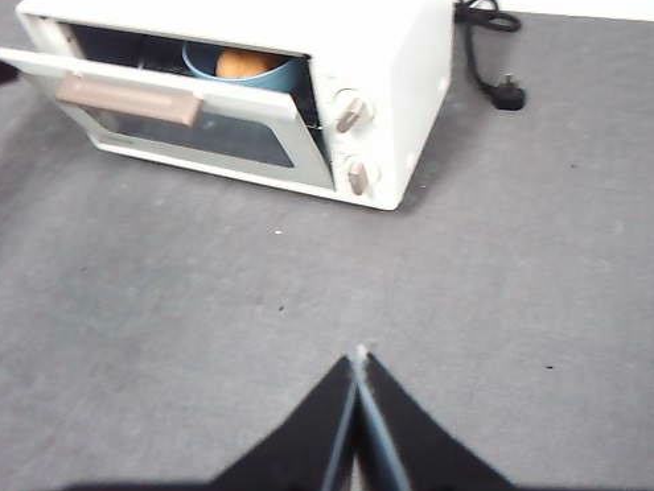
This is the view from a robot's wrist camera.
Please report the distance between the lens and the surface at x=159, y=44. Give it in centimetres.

68.0

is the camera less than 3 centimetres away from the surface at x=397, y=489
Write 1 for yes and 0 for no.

0

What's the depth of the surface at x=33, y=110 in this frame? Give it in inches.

31.4

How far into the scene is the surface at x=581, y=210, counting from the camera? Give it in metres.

0.592

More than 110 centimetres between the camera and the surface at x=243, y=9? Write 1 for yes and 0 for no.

0

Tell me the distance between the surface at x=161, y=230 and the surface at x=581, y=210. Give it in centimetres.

43.7

